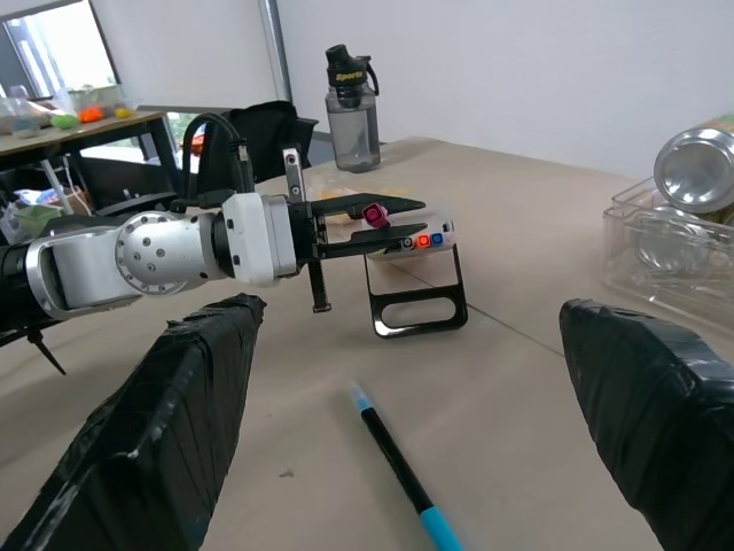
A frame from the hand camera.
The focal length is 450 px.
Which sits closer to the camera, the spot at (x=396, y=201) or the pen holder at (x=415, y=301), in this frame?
The spot at (x=396, y=201)
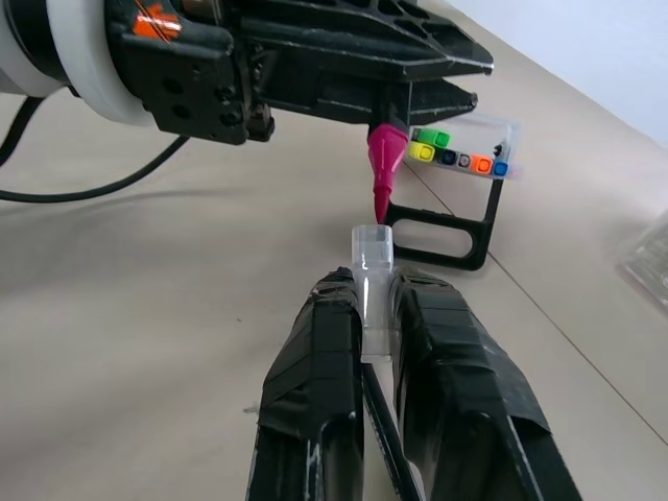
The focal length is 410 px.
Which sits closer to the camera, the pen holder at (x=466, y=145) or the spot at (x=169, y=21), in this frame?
The spot at (x=169, y=21)
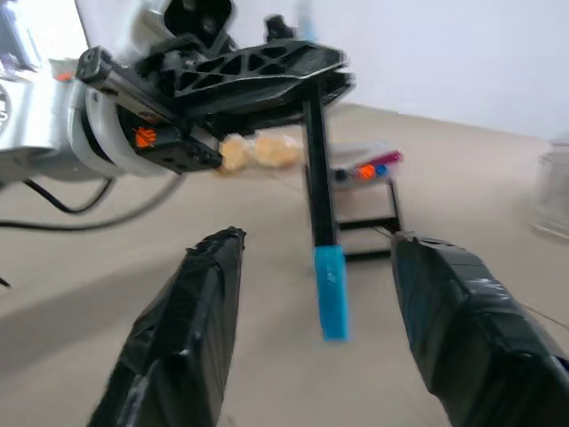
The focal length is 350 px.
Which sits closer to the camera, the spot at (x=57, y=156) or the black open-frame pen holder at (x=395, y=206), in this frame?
The spot at (x=57, y=156)
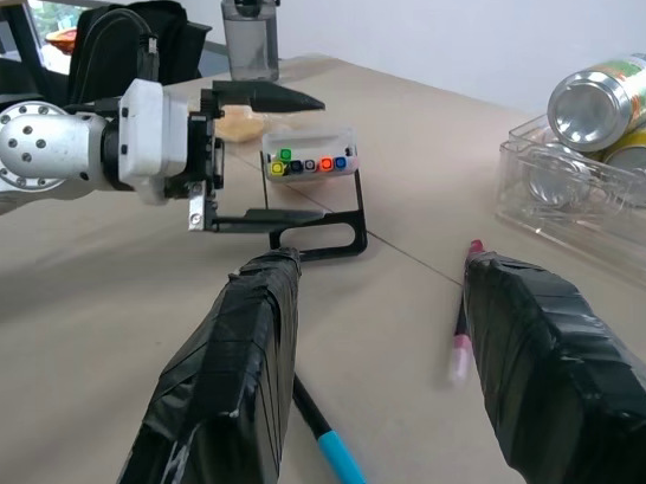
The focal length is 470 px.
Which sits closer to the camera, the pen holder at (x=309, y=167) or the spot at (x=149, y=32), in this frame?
The spot at (x=149, y=32)
